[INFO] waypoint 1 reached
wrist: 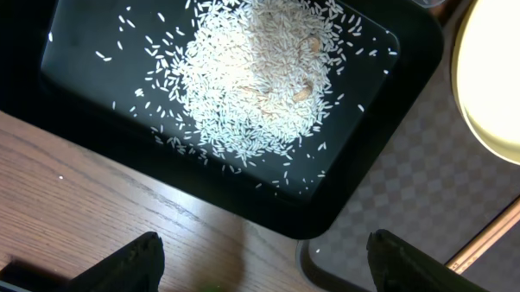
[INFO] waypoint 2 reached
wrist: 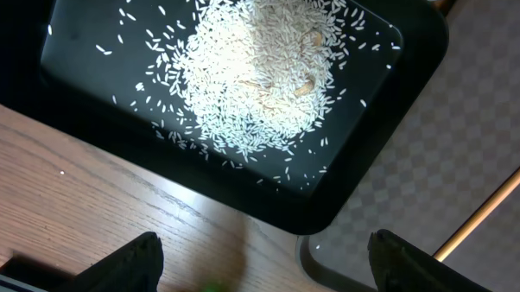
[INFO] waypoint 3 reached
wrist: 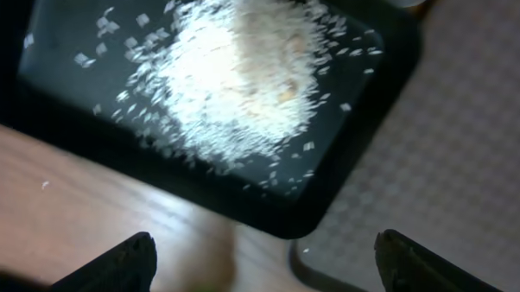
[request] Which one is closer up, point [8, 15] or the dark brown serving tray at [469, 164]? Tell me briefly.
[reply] Point [8, 15], by the look of it.
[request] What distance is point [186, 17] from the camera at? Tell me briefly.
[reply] It's roughly 209 millimeters from the lens.
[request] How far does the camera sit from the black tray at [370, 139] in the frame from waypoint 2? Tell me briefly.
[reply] The black tray at [370, 139] in the frame from waypoint 2 sits about 223 millimeters away.
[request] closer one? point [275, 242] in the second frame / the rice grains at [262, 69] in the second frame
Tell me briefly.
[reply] The rice grains at [262, 69] in the second frame is nearer the lens.
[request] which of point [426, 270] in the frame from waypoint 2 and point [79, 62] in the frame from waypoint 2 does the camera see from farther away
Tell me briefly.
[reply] That would be point [79, 62] in the frame from waypoint 2.
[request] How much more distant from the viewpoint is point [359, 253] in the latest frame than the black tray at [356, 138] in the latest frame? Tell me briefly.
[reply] I'd say 56 millimeters.
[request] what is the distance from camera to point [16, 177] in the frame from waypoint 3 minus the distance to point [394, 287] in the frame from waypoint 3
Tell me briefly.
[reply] by 166 millimeters
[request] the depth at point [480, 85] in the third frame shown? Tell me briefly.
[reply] About 234 millimeters from the camera.
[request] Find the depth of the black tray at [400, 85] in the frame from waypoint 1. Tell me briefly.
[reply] Around 215 millimeters.
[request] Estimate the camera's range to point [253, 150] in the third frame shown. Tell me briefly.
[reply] That's 243 millimeters.
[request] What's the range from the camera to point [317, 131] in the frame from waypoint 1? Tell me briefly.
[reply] The depth is 238 millimeters.
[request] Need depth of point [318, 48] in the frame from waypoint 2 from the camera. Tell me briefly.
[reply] It's roughly 215 millimeters from the lens.
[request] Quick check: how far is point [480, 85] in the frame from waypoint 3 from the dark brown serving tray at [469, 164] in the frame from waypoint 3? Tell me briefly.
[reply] It comes to 72 millimeters.
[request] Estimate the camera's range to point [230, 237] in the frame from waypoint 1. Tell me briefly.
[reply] It's roughly 273 millimeters from the lens.
